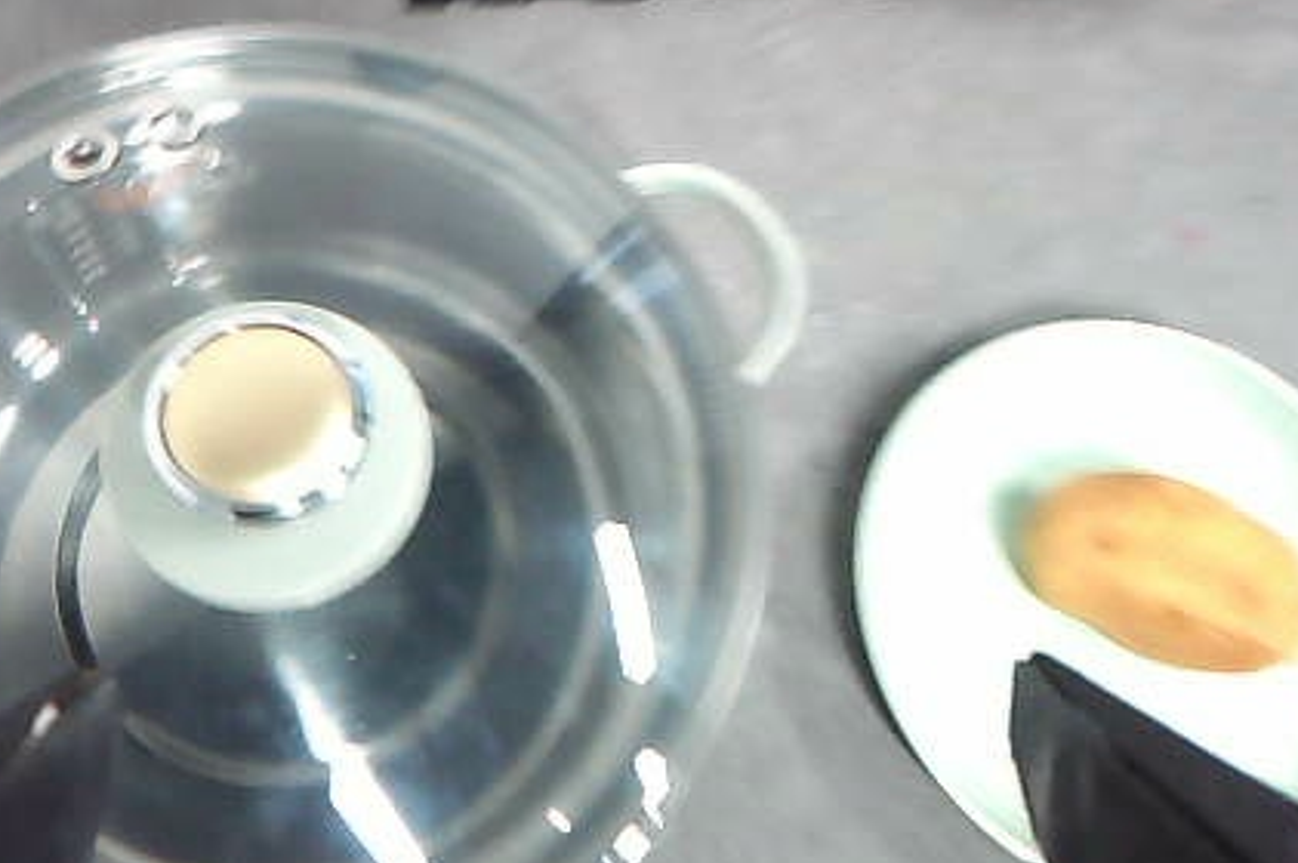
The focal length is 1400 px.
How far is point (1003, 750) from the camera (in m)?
0.483
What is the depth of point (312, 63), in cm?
36.9
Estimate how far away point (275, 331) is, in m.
0.295
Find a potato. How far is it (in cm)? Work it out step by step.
Position in the image: (1142, 556)
Edge pixels: (1135, 647), (1212, 493)
Apparent size = sqrt((1212 - 1135)**2 + (647 - 493)**2) = 172 px
Actual size ~ 5.8 cm
Distance = focal length * actual size / apparent size = 1400 * 5.8 / 172 = 47.2 cm
